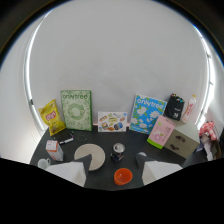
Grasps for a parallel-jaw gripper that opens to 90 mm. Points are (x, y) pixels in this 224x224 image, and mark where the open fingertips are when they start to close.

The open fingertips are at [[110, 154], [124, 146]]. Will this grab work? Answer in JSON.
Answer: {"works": true}

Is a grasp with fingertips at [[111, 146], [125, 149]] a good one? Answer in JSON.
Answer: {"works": true}

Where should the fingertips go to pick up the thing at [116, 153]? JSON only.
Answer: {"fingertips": [[110, 149], [125, 152]]}

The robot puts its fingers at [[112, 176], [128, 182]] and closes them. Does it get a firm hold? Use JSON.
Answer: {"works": true}

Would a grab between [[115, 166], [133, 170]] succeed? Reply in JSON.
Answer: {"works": false, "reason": "slips"}

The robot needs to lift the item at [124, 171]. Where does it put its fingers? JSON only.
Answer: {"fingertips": [[112, 176], [128, 184]]}

